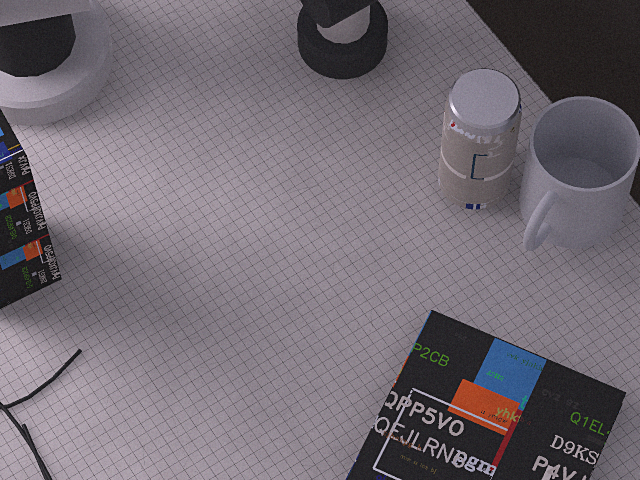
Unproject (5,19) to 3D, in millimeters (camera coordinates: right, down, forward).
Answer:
(-251, -176, 1504)

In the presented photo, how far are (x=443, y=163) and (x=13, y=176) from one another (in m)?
0.363

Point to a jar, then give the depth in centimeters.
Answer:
(479, 138), 147.4 centimeters

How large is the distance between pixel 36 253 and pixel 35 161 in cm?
13.5

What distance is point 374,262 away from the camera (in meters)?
1.554

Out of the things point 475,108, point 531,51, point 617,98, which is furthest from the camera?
point 531,51

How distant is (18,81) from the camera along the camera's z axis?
5.241 ft

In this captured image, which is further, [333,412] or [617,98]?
[617,98]

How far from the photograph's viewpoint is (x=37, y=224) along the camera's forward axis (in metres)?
1.457

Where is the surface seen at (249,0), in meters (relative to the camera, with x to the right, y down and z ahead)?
(-0.063, -0.213, 1.678)

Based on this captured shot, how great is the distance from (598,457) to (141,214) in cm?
42.7

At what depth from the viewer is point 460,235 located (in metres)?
1.565

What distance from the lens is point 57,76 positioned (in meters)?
1.599

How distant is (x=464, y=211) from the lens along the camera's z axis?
1.576 metres

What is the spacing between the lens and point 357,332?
152.4cm

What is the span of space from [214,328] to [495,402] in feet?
0.775

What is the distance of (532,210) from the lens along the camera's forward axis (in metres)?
1.542

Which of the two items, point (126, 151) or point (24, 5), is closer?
point (24, 5)
